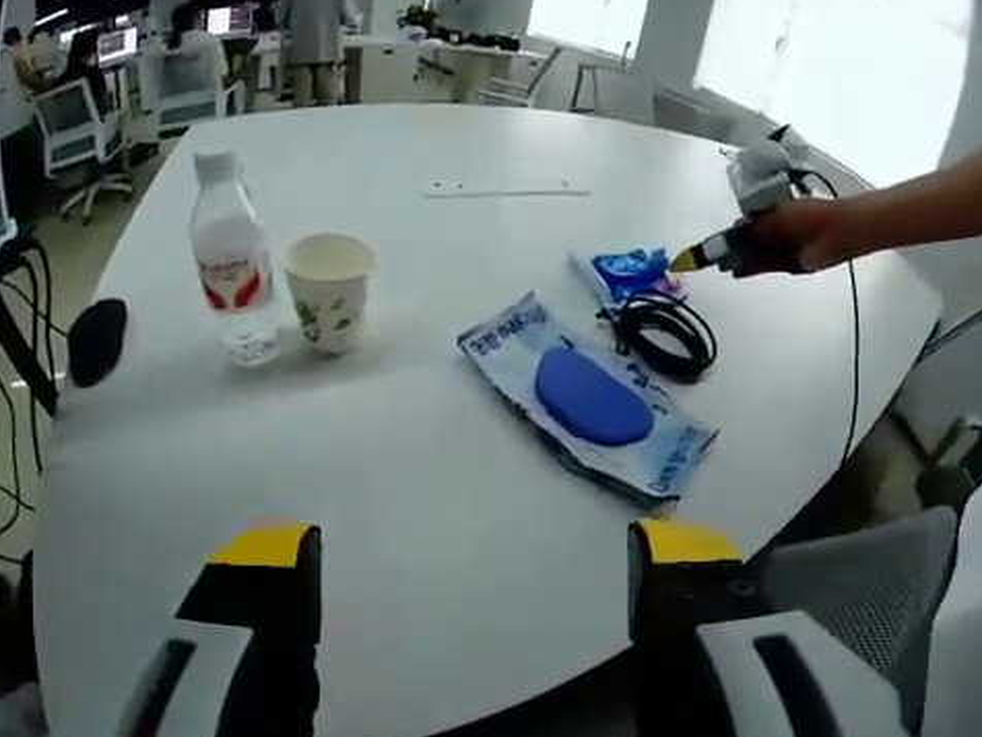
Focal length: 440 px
> Depth estimate for the blue-and-white plastic package located at 510,343, please.
approximately 14.7 inches
> What distance is the paper cup from the camera at?
approximately 12.9 inches
> Please give distance of the blue-and-white plastic package located at 510,343 from the paper cup located at 331,265.
approximately 6.4 inches
> What's your best estimate of how long the paper cup is?
approximately 3.7 inches
